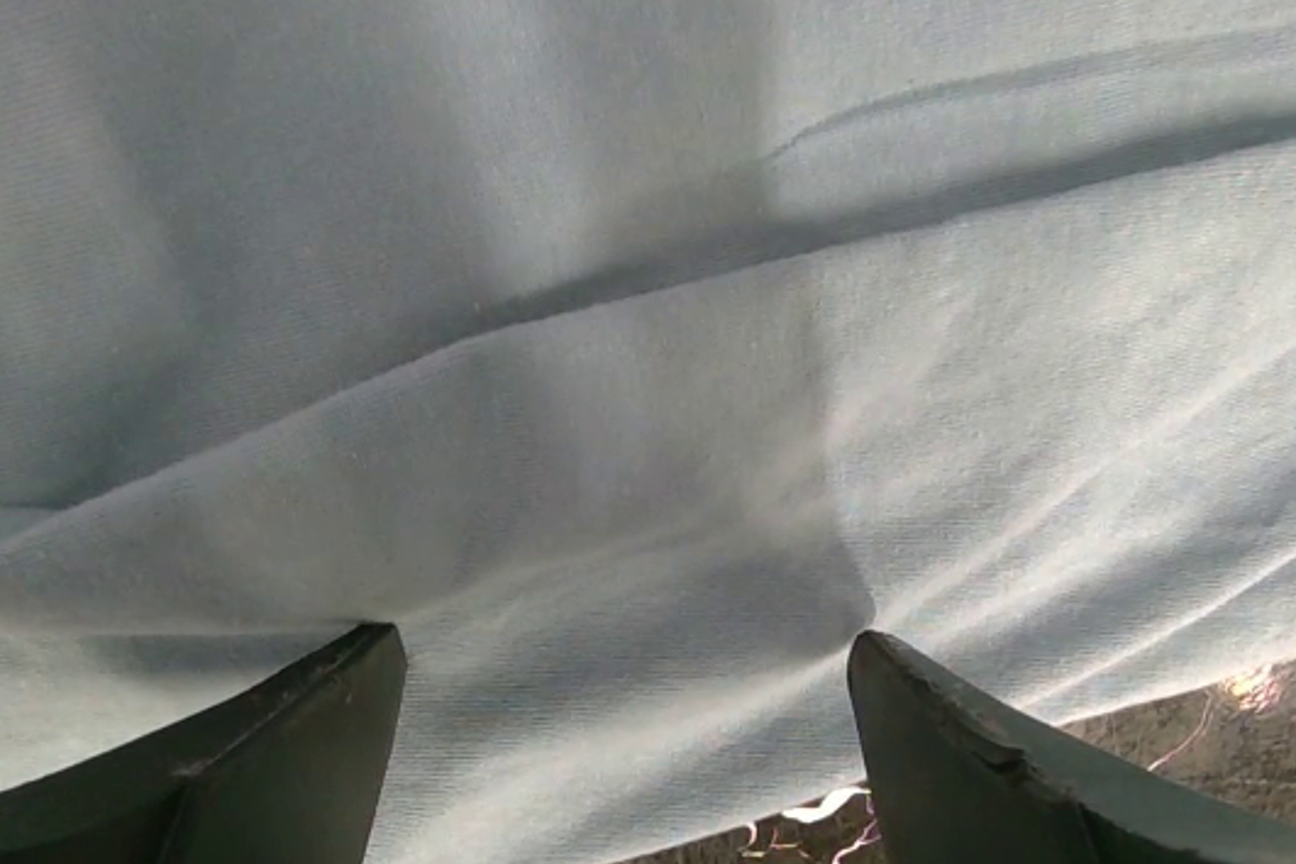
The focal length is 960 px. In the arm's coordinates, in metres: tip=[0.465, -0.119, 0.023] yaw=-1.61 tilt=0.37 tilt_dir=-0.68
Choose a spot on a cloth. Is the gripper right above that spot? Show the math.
Cloth: at (643, 316)
Spot straight below the gripper: (612, 623)
Gap right in the image: about 0.004 m
Gap up in the image: about 0.051 m
Image right, in the arm's axes = (cos(yaw), sin(yaw)) = (cos(-1.61), sin(-1.61)) = (-0.039, -0.999)
Image up, in the arm's axes = (-sin(yaw), cos(yaw)) = (0.999, -0.039)
Move = gap right * image right + gap up * image up = 0.004 * (-0.039, -0.999) + 0.051 * (0.999, -0.039) = (0.051, -0.006) m
Target = tip + move = (0.465, -0.119) + (0.051, -0.006) = (0.516, -0.125) m
Distance to move = sqrt(0.051^2 + (-0.006)^2) = 0.051 m
Lined up (within 0.02 m)? 0.051 >= 0.02, so no
